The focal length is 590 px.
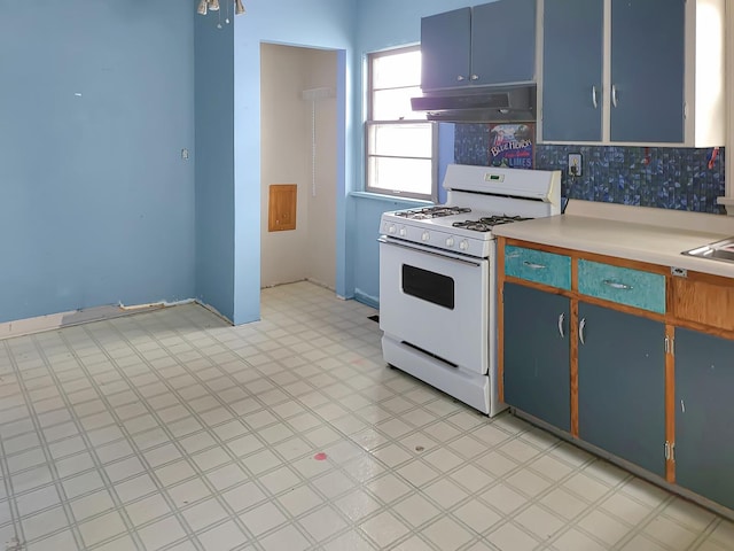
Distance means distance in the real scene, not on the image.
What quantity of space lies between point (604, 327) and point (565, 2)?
1.58 m

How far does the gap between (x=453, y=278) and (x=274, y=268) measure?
2929 mm

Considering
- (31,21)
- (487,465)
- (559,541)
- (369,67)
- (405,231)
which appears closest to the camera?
(559,541)

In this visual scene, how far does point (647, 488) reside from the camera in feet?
7.78

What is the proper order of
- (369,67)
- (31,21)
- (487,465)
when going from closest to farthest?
(487,465) < (31,21) < (369,67)

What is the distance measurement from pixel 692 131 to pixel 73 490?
115 inches

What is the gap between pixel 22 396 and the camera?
10.7 ft

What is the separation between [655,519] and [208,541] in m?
1.63

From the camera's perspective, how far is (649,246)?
2.32 metres

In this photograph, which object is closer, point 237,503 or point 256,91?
point 237,503

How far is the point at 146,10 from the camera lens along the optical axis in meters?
4.43

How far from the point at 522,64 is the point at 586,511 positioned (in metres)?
2.15

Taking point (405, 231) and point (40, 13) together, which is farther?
point (40, 13)

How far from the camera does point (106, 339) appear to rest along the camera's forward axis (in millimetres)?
4180

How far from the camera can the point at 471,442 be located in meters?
2.74

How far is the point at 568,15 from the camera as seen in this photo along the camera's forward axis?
2.82 metres

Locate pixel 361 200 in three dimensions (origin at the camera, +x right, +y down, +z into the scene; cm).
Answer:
(-4, -63, 490)

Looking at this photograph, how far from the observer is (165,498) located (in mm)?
2332

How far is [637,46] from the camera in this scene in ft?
8.34

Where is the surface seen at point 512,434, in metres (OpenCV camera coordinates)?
(0.69, 0.76, 2.81)

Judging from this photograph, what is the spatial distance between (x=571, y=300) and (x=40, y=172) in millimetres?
3694

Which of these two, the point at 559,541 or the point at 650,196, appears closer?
the point at 559,541

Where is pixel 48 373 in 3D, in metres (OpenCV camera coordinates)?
(-1.93, 0.59, 3.56)
